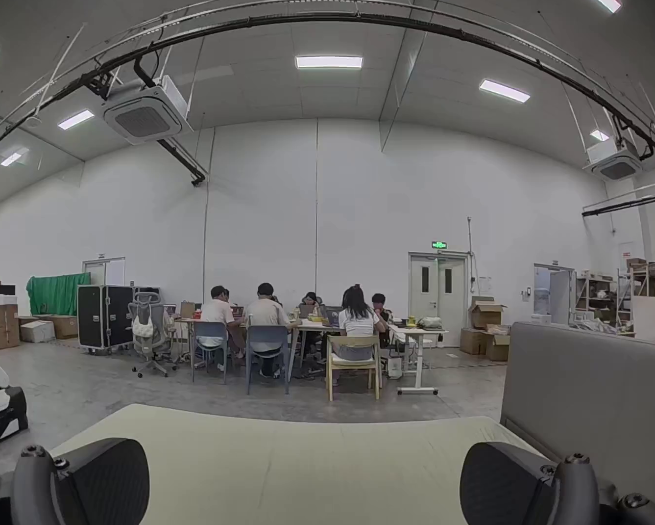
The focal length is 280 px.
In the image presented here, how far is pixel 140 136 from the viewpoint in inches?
122.03

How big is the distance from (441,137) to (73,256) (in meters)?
10.911

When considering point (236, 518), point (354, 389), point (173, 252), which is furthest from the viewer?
point (173, 252)

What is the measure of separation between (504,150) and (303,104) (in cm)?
553.4

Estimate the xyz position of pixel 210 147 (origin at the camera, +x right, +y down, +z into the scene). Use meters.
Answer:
(-2.899, -3.041, 6.459)

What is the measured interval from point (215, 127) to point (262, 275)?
4.228 metres

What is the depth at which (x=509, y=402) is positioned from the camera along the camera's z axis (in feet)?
3.527

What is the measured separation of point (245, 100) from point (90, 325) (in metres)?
5.705

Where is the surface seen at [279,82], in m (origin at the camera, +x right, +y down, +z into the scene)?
(-0.917, -3.862, 5.169)

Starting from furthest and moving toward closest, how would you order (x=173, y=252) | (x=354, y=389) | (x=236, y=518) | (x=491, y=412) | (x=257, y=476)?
(x=173, y=252), (x=354, y=389), (x=491, y=412), (x=257, y=476), (x=236, y=518)

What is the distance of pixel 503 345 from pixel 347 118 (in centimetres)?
625.1

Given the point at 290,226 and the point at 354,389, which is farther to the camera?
the point at 290,226

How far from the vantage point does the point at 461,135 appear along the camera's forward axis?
6.627 meters

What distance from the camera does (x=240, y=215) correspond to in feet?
20.483

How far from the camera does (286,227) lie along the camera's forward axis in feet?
20.408

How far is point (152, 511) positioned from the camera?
448 millimetres

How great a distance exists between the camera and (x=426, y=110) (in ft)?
19.509

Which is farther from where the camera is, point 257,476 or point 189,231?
point 189,231

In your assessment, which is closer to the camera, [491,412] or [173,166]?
[491,412]

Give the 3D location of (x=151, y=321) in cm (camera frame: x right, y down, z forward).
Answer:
(-225.3, 68.7, 303.3)

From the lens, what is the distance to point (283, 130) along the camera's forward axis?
6.541 meters

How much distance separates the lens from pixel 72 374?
102.91 inches

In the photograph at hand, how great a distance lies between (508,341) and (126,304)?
754.5 cm
